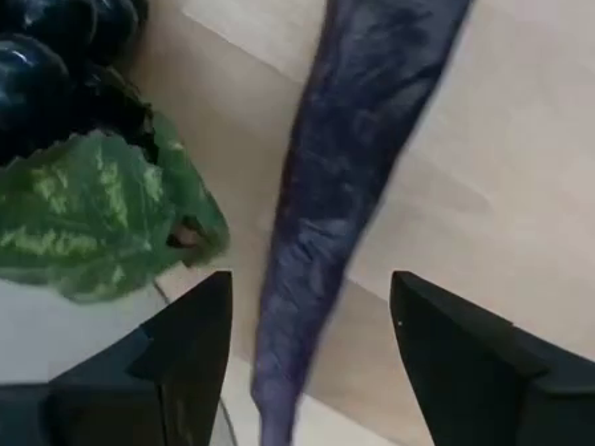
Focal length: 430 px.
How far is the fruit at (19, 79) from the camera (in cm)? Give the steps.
Physical span ≈ 1.6 cm
Edges: (13, 35), (27, 126)
Span in the image = √((27 - 13)² + (126 - 35)²) = 92 px
Distance = focal length × physical span / span in the image = 430 × 1.6 / 92 = 7.5 cm
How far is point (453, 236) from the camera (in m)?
0.140
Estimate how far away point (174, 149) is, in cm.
9.1
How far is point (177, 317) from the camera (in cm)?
7.7
